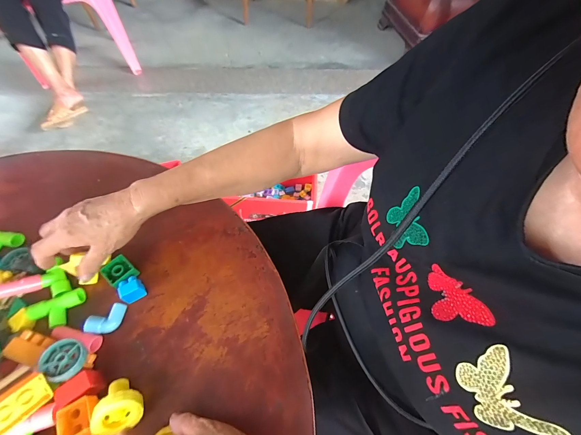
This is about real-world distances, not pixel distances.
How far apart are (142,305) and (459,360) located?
1.162ft

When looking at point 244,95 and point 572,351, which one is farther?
point 244,95

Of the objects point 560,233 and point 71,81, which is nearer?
point 560,233

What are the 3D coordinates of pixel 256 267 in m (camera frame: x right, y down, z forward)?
(-0.048, 0.071, 0.381)

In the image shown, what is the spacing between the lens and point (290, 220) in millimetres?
499

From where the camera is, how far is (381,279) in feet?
0.90

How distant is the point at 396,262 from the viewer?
276 millimetres

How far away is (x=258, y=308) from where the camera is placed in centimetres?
35.1

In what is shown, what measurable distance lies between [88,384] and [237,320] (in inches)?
6.44

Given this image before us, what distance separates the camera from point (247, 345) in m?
0.33

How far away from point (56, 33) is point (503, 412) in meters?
2.27

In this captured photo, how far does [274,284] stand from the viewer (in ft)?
1.21

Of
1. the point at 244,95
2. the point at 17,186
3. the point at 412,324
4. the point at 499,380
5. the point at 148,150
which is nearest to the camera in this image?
the point at 499,380

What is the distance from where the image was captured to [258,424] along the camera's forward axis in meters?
0.29

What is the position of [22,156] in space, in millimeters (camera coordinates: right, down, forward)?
(-504, -115, 504)

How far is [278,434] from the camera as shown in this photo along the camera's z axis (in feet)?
0.92

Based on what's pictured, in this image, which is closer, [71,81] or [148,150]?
[148,150]

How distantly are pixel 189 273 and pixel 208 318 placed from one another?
7.0 centimetres

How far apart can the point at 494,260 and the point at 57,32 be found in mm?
2217

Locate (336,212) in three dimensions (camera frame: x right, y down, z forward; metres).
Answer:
(0.085, -0.010, 0.496)

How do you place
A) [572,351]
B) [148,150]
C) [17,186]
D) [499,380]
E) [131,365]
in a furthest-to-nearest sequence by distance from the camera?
[148,150], [17,186], [131,365], [499,380], [572,351]

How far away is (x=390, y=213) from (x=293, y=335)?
0.629 ft

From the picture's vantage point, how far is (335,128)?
28.9 centimetres
